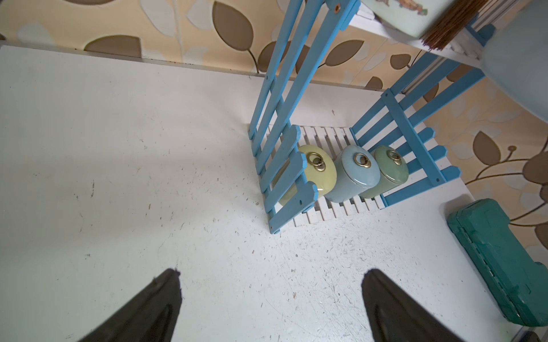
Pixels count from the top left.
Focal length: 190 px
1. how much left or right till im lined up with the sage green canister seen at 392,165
It comes to 22.2 cm to the right.
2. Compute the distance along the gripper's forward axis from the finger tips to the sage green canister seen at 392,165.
25.8 cm.
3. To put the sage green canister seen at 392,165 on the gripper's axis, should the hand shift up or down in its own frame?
Shift down.
